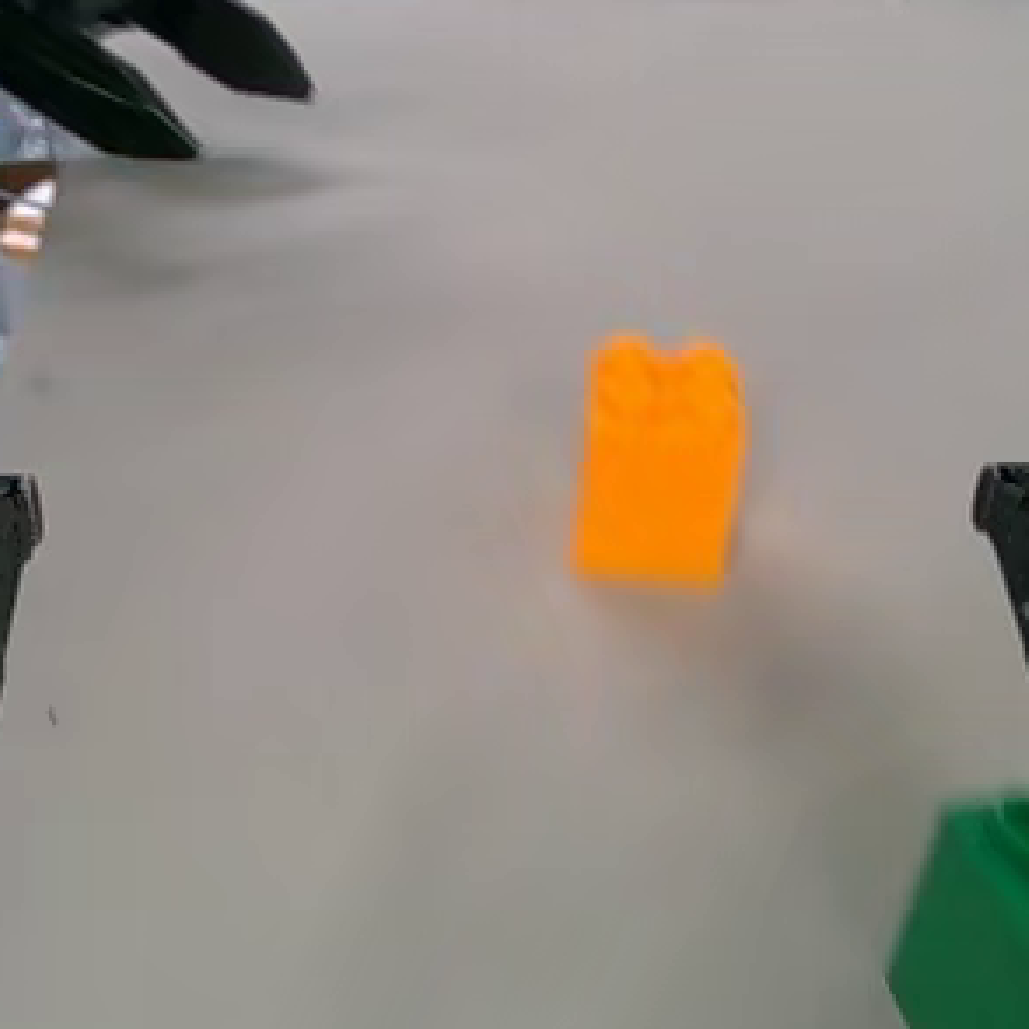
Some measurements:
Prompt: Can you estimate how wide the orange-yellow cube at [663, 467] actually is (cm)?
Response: 3.0cm.

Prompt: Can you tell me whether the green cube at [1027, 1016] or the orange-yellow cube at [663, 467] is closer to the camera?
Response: The green cube.

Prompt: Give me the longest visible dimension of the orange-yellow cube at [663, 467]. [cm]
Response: 4.5cm.

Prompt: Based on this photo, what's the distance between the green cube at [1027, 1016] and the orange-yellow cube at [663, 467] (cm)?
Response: 12.2cm.

